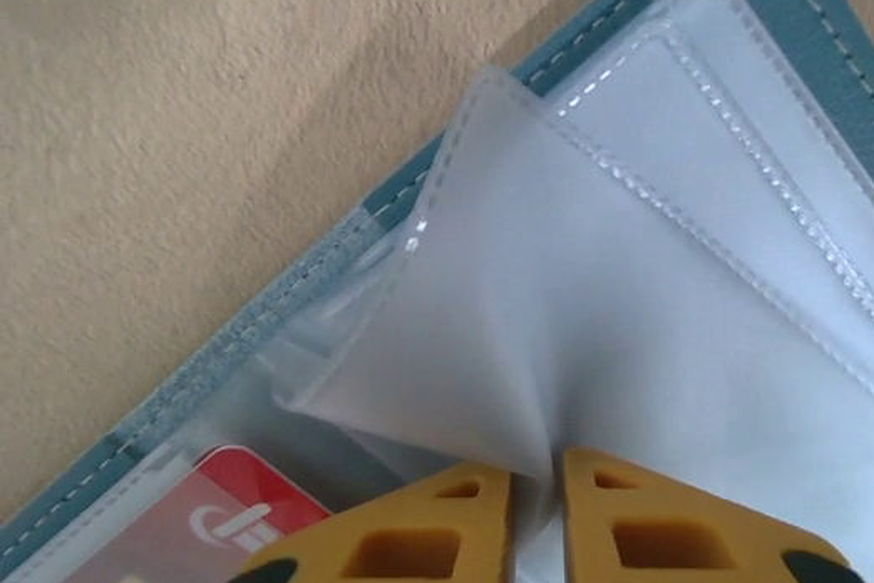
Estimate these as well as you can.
In which direction and by how much should the end effector translate sideways to align with the red credit card? No need to be exact. Left by 5 cm.
What movement along the gripper's own three axes takes its tips to the wallet? No need to be exact. Right by 2 cm, up by 4 cm, forward by 0 cm.
